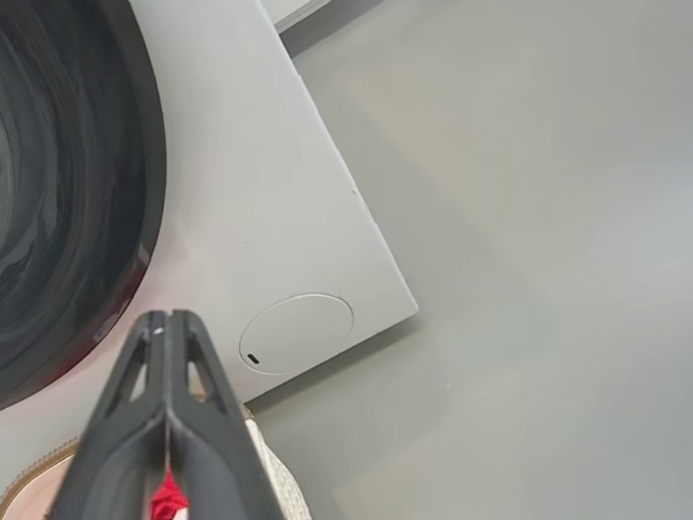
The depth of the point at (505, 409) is 21.2 in.
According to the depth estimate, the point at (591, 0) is 33.4 in from the camera.
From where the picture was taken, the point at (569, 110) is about 29.1 in away.
